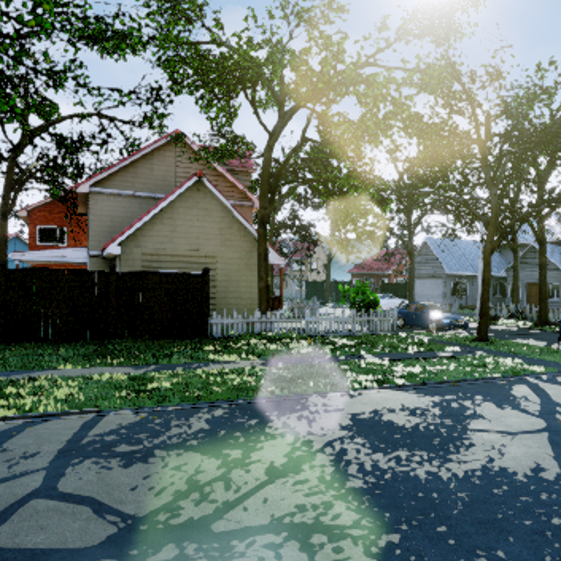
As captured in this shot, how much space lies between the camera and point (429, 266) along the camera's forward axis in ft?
152

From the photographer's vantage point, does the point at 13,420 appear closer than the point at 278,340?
Yes

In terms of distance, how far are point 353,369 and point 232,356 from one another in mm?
3540

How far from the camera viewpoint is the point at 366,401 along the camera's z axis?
991 centimetres

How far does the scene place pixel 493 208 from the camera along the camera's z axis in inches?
756

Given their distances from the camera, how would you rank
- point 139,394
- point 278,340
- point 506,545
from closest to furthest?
point 506,545 < point 139,394 < point 278,340

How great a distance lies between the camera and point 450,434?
7606 millimetres

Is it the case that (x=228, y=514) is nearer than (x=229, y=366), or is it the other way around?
(x=228, y=514)

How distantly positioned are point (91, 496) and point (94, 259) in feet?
69.5

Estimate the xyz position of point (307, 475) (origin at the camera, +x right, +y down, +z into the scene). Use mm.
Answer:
(350, 2361, 6025)

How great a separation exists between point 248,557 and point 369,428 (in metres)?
4.12

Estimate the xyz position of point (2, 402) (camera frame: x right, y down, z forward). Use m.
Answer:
(-4.81, 2.18, 9.41)

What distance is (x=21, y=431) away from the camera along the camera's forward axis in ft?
26.3

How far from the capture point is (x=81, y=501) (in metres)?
5.44

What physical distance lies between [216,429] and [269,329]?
11.0 m

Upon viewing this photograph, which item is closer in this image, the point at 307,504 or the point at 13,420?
the point at 307,504

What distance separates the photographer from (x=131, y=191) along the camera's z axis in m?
25.9

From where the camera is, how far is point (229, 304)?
22.5m

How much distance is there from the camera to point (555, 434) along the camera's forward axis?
24.8 ft

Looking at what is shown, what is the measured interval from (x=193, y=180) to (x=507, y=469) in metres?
18.0

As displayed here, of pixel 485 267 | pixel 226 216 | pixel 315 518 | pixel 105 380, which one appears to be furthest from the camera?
pixel 226 216

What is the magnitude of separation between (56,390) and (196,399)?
2696 millimetres

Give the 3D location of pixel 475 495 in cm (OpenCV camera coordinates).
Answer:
(219, 240, 539)
